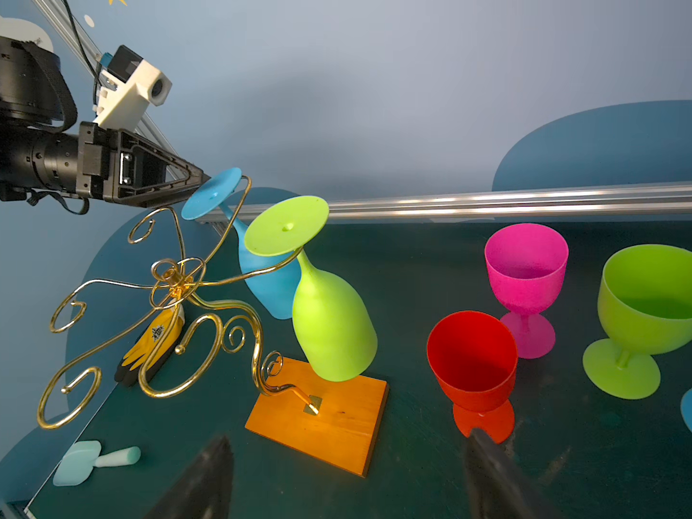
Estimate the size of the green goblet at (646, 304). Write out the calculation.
Actual size ~ 18.0 cm
Edges: (590, 378), (688, 251)
Apparent size = sqrt((688 - 590)**2 + (378 - 251)**2) = 160 px
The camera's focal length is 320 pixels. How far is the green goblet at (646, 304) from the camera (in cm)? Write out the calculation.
Distance from the camera = focal length * actual size / apparent size = 320 * 18.0 / 160 = 36.0 cm
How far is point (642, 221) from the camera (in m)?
0.507
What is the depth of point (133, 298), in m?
0.827
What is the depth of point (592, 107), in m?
0.452
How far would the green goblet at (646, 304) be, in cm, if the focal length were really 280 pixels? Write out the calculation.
Distance from the camera = focal length * actual size / apparent size = 280 * 18.0 / 160 = 31.5 cm
